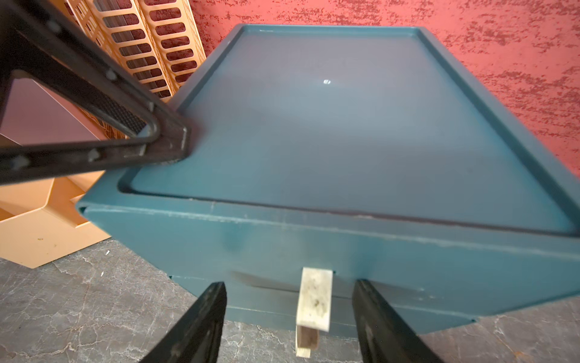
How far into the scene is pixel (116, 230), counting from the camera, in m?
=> About 0.083m.
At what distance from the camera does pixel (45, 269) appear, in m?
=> About 0.283m.
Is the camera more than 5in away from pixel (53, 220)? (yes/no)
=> Yes.
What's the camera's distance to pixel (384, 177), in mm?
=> About 83mm.
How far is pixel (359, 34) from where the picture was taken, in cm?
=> About 18.6cm.
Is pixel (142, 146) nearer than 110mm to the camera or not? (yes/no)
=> Yes.
